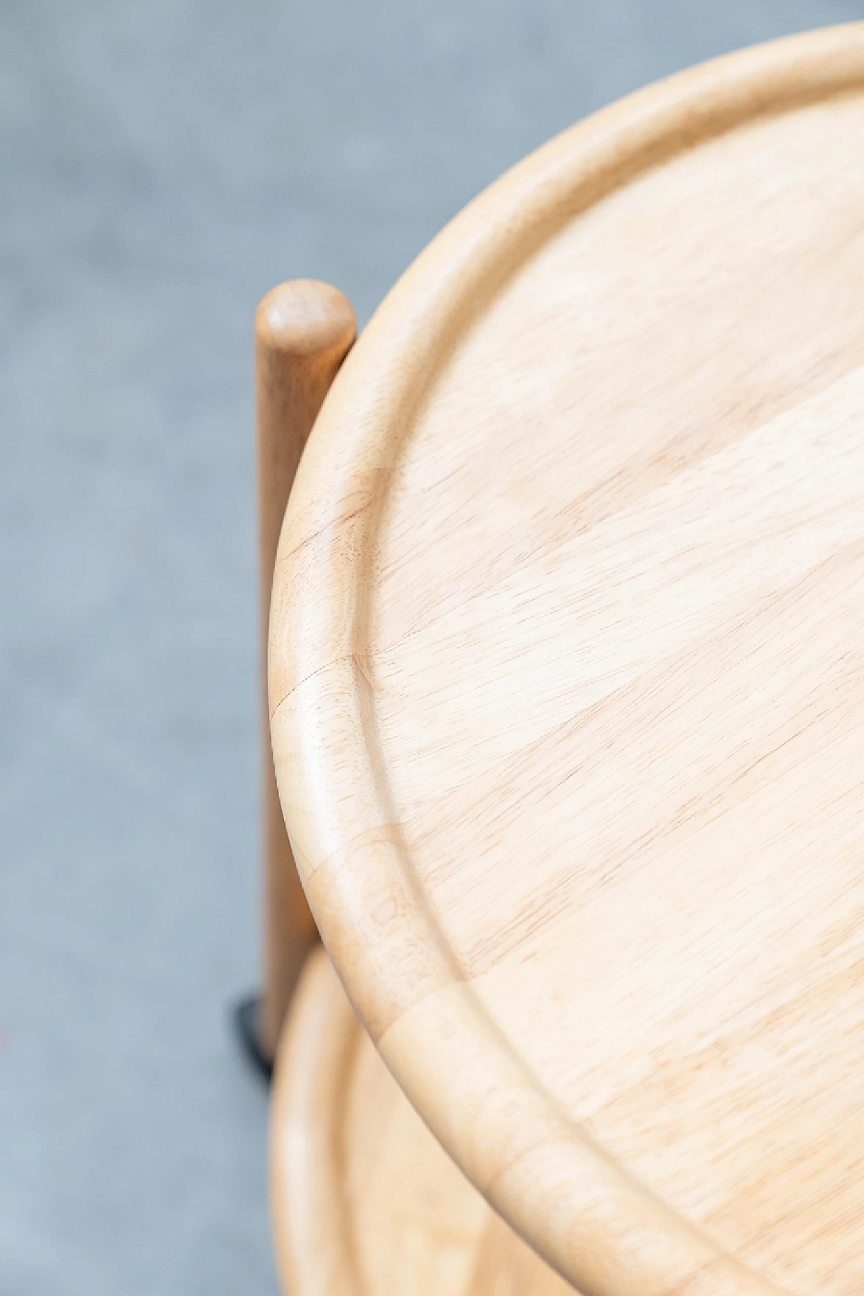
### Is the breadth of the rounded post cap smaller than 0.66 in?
No.

